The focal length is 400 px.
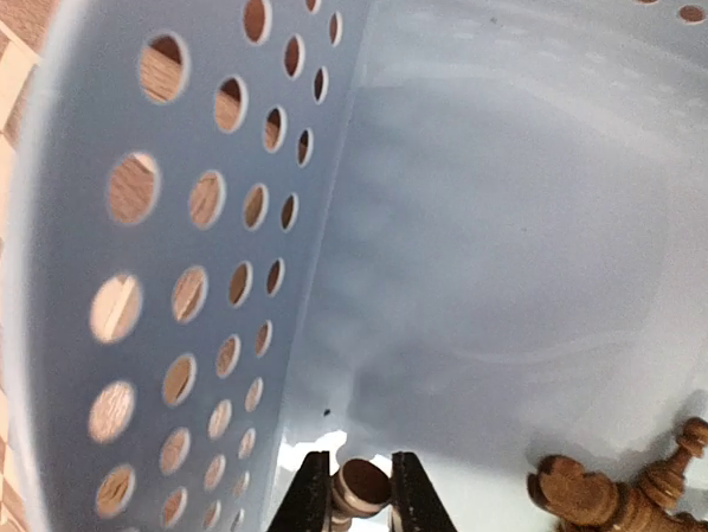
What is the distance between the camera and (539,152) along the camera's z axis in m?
0.094

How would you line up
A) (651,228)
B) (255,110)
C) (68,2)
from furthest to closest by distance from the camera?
(651,228) → (255,110) → (68,2)

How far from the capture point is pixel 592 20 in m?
0.082

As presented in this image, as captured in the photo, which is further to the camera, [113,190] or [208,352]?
[208,352]

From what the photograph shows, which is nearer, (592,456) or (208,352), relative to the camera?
(208,352)

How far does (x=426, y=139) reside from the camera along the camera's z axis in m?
0.099

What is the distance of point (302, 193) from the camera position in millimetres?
91

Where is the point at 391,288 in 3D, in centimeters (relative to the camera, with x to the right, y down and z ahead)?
(1.0, 0.6, 10.4)

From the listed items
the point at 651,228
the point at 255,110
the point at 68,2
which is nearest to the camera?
the point at 68,2

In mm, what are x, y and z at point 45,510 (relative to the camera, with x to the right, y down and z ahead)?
(-39, 31, 34)

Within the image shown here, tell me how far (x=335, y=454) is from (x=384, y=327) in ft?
0.139

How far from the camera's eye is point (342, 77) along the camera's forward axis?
0.094m

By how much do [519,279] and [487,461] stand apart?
5.3 centimetres

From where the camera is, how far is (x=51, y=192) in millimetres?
31

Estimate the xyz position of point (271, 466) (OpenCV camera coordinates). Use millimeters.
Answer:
(-26, 63, 114)

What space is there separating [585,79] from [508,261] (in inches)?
2.17

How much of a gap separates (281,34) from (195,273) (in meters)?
0.043

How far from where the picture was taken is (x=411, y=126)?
0.099m

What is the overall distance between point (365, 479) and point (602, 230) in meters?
0.086

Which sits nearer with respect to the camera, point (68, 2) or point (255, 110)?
point (68, 2)

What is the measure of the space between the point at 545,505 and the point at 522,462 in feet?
0.050

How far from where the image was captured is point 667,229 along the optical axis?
0.287ft

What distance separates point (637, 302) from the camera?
91 mm
